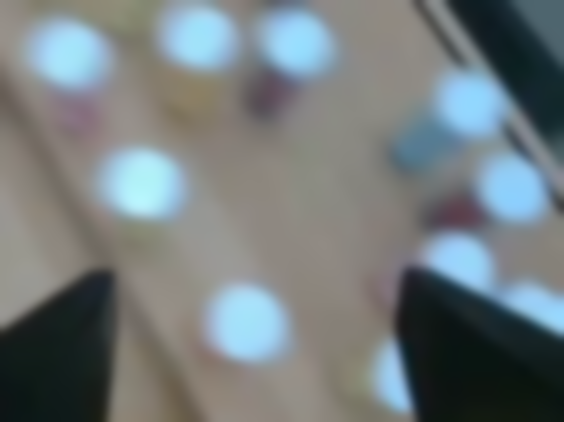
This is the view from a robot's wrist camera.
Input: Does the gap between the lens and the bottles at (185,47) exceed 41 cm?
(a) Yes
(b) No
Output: (b)
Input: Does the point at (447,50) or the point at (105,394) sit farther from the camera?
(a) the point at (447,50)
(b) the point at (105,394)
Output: (a)
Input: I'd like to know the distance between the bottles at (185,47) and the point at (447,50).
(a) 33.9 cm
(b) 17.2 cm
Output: (b)
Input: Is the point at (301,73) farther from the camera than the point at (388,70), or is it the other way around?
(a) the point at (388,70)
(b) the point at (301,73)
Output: (a)
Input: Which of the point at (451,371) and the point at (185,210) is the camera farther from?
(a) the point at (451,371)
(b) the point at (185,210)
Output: (b)
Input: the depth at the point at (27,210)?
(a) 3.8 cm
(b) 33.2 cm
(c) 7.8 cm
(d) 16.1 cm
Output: (b)
